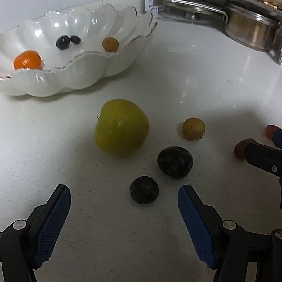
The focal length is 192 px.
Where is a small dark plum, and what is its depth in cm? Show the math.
Pixel: (144, 189)
Endpoints: (137, 177), (150, 203)
Size in pixels = √((150 - 137)² + (203 - 177)²) = 29 px
Actual size ≈ 2.2 cm
Distance from the camera = focal length · actual size / size in pixels = 192 · 2.2 / 29 = 14.6 cm
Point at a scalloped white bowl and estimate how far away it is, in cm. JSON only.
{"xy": [64, 79], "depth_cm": 17.9}
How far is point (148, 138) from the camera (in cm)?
18.4
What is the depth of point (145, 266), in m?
0.11
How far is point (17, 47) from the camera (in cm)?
28.7
